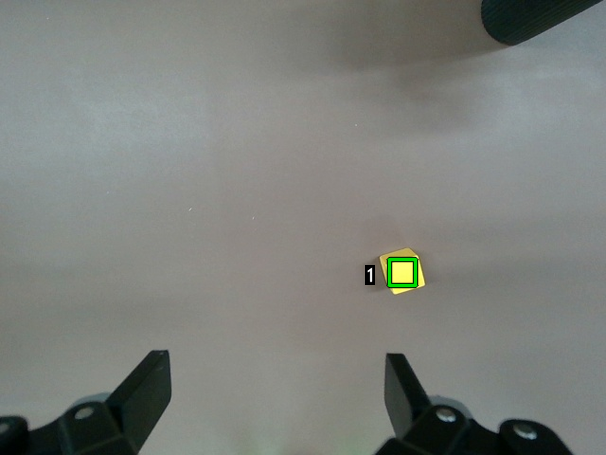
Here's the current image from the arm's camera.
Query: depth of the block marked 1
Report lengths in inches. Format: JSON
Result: {"value_in": 21.4}
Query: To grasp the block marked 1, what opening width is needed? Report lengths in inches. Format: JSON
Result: {"value_in": 2.2}
